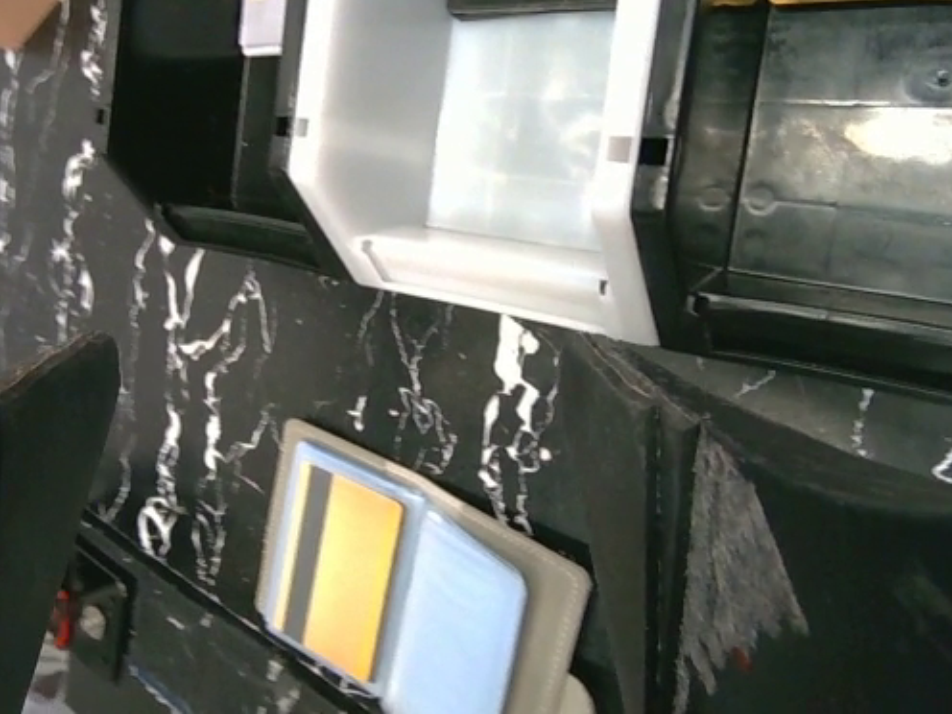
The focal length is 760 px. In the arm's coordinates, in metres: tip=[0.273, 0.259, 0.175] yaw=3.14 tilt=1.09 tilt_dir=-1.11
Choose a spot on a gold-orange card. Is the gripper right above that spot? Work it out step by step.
Gold-orange card: pixel (348, 571)
Spot straight below the gripper: (628, 321)
Gap right in the picture ≈ -0.121 m
Gap up in the picture ≈ -0.113 m
Picture right, in the arm's axes = (cos(yaw), sin(yaw)) = (cos(3.14), sin(3.14)) = (-1.000, 0.002)
Picture up, in the arm's axes = (-sin(yaw), cos(yaw)) = (-0.002, -1.000)
Move = gap right × picture right + gap up × picture up = -0.121 × (-1.000, 0.002) + (-0.113) × (-0.002, -1.000) = (0.121, 0.113) m
Goal = tip + move = (0.273, 0.259) + (0.121, 0.113) = (0.394, 0.372) m
Distance to move = √(0.121² + 0.113²) = 0.166 m
Lined up (within 0.02 m)? 0.166 ≥ 0.02, so no
